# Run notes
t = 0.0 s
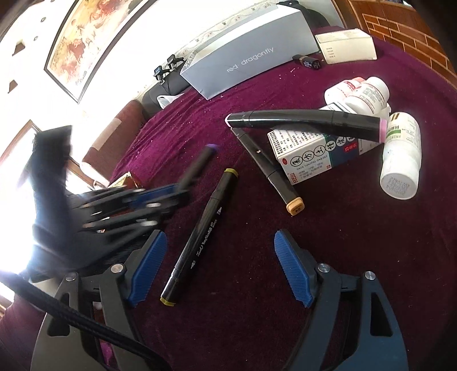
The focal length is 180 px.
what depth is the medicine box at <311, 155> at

4.4 in

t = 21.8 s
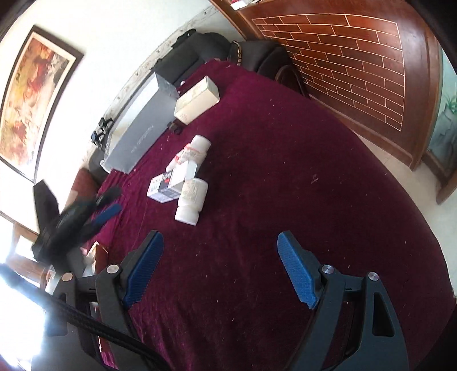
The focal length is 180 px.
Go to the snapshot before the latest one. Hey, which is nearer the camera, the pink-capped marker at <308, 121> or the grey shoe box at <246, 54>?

The pink-capped marker

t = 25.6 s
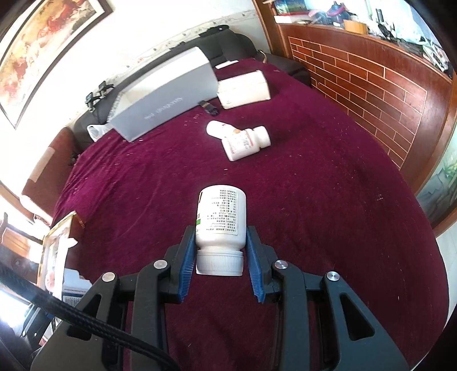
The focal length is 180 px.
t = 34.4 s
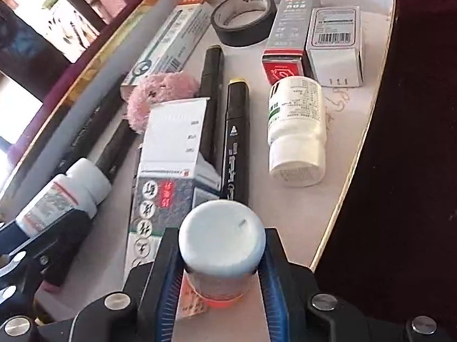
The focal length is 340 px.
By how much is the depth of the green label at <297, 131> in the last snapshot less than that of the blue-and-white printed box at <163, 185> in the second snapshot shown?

4.0 in

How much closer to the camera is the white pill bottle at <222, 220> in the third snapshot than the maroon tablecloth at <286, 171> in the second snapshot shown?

3.0 in

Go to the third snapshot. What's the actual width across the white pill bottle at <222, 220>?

1.2 in

